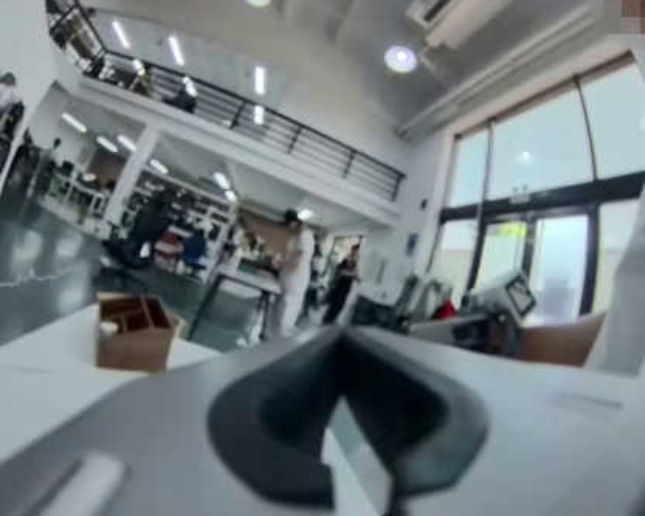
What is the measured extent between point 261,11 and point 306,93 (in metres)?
2.442

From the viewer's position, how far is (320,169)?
405.2 cm

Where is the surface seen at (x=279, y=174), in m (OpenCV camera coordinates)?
(-0.778, -1.479, 3.959)

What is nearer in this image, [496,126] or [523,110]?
[523,110]

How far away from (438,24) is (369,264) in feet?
15.454

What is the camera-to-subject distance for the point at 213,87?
3655 millimetres

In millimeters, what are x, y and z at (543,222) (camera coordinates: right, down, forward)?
(2607, -316, 2091)

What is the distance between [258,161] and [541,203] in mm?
4312

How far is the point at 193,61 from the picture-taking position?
499.7 cm

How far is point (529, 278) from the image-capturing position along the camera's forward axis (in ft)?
7.005

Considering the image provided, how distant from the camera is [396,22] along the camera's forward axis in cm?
293.1

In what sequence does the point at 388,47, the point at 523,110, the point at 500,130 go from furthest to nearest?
the point at 388,47, the point at 500,130, the point at 523,110

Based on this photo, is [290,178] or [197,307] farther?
[290,178]

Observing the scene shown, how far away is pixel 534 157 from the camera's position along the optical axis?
2.282 meters

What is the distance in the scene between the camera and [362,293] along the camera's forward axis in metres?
4.730

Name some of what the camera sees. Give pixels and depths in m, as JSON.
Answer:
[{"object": "box", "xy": [135, 333], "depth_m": 0.420}]

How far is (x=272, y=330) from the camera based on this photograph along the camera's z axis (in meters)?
2.710

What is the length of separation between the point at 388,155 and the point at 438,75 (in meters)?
1.978
